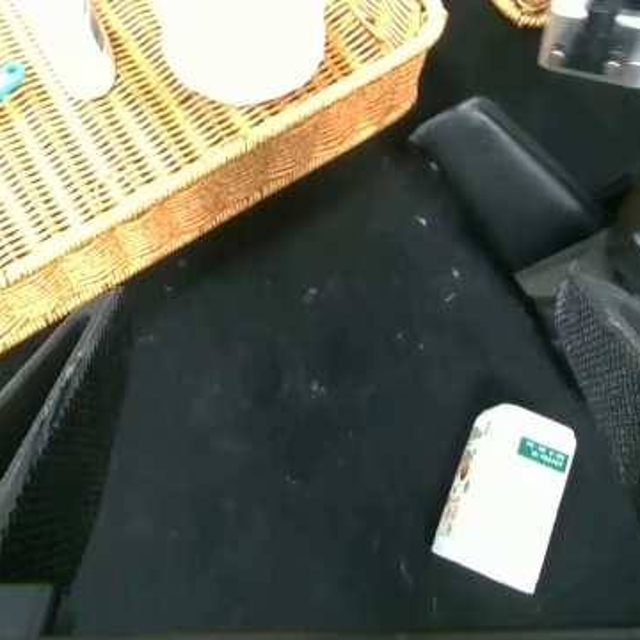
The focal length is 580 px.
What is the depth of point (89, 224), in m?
0.27
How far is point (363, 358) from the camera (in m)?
0.33
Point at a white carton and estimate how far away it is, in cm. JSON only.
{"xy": [496, 523], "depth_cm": 26.3}
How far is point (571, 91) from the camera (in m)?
0.38
